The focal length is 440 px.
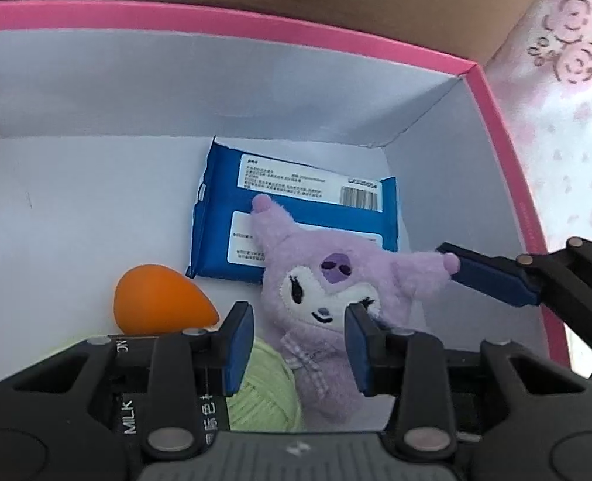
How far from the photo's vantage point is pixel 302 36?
0.190 metres

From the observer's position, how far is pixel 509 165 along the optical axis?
215 mm

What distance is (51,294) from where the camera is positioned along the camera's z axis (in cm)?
20.2

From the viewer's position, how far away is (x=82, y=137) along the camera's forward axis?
0.761 feet

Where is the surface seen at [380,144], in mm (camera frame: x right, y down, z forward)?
(61, -68, 304)

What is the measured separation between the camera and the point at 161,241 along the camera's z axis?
233mm

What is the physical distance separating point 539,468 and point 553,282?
0.128m

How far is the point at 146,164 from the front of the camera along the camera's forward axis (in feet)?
0.795

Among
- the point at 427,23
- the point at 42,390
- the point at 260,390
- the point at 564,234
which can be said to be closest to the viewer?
the point at 42,390

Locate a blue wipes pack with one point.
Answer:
[296, 209]

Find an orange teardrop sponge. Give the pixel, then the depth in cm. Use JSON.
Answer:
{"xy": [161, 301], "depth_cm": 19.1}

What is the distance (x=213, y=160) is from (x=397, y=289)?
0.131 metres

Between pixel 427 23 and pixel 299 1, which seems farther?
pixel 427 23

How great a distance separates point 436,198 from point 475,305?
7.4 centimetres

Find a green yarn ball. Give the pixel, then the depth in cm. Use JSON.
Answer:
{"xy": [266, 394], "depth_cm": 16.2}

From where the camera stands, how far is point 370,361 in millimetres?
105

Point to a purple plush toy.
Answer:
(322,283)

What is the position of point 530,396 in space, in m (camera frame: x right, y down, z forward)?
(0.043, 0.029, 0.068)

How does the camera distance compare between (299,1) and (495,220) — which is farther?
(495,220)

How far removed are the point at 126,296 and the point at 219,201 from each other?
7.7cm

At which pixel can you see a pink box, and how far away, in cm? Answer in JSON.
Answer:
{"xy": [205, 11], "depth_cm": 16.4}

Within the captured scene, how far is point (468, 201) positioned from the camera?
243 millimetres
